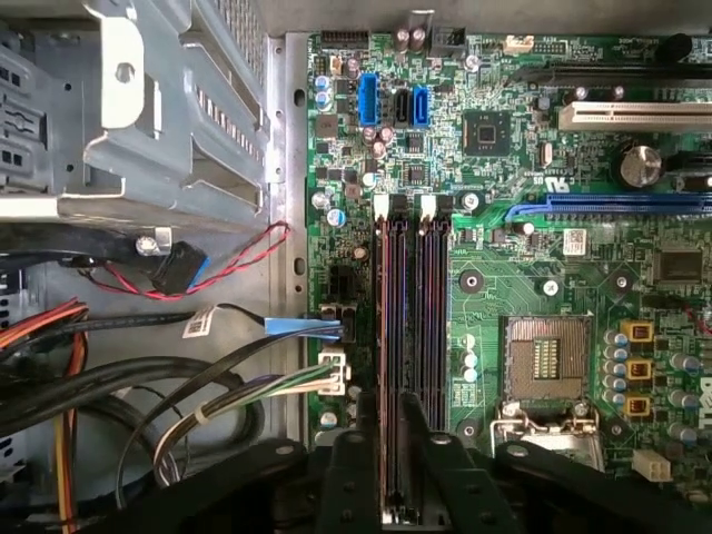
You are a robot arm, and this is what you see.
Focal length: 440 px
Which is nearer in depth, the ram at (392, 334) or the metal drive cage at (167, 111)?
Going with the metal drive cage.
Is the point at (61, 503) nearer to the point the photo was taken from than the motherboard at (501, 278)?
Yes.
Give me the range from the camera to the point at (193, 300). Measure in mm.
Maybe 225 mm.
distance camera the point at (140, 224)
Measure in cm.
Looks like 13.7 cm.
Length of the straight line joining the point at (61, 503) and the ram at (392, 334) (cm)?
About 14.6 cm apart.
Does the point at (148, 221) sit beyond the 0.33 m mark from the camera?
No.
